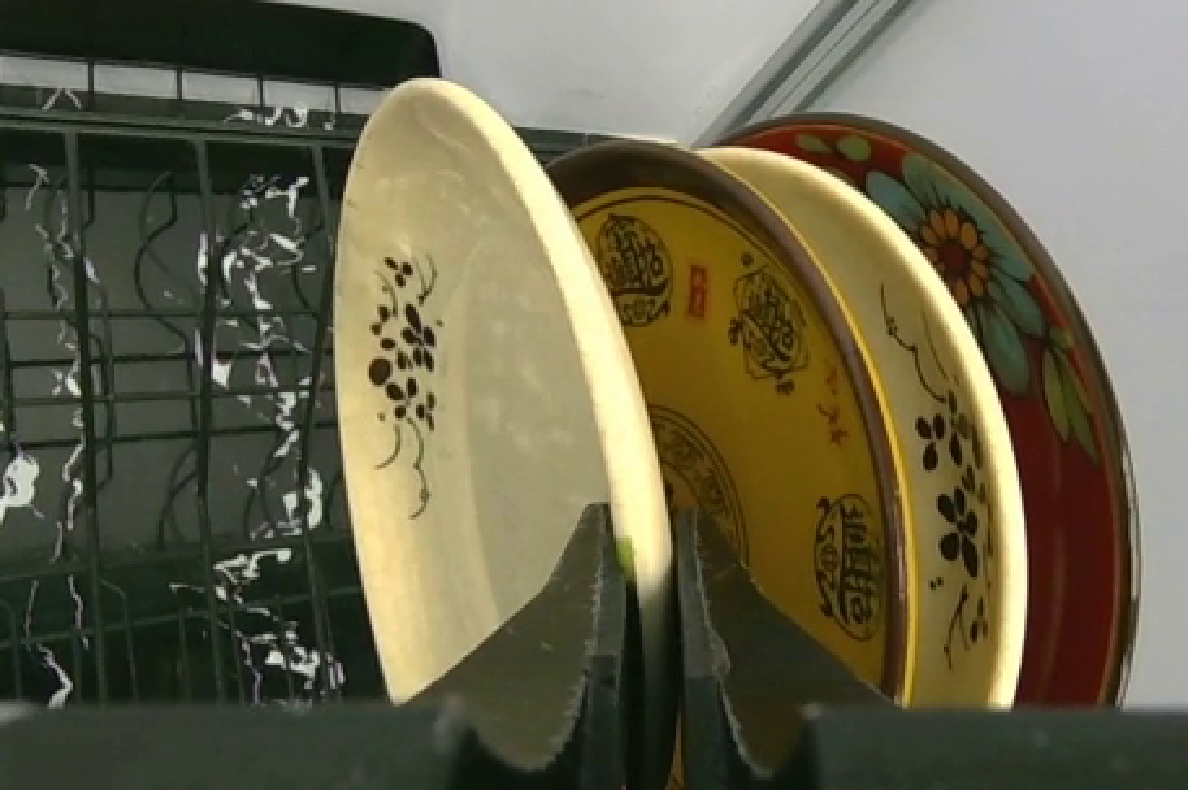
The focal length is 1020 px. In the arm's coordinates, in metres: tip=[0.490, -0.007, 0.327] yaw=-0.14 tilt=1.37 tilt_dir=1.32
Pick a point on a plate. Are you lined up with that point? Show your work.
Plate: pixel (490, 404)
Where the gripper would land, going straight down: (300, 775)
Offset right in the picture ≈ -0.011 m, after correcting for the viewing angle (in raw pixels, the point is right of the landing spot)
Offset up in the picture ≈ 0.041 m
Picture right, in the arm's axes = (cos(yaw), sin(yaw)) = (cos(-0.14), sin(-0.14)) = (0.990, -0.140)
Picture up, in the arm's axes = (-sin(yaw), cos(yaw)) = (0.140, 0.990)
Move = offset right × picture right + offset up × picture up = -0.011 × (0.990, -0.140) + 0.041 × (0.140, 0.990) = (-0.005, 0.042) m
Target = tip + move = (0.490, -0.007) + (-0.005, 0.042) = (0.485, 0.035) m
Distance to move = √((-0.005)² + 0.042²) = 0.042 m
Lined up (within 0.02 m)? 0.042 ≥ 0.02, so no
